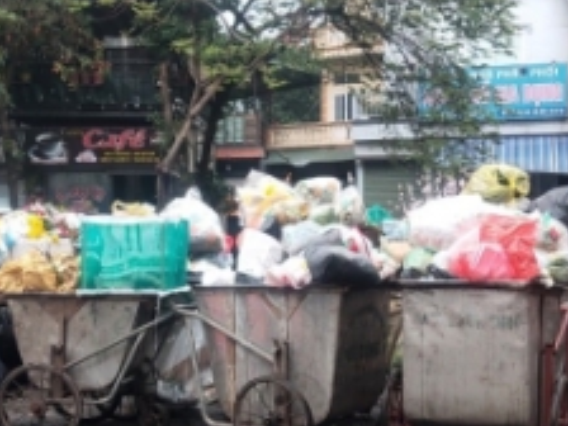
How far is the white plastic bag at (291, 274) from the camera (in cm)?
638.7
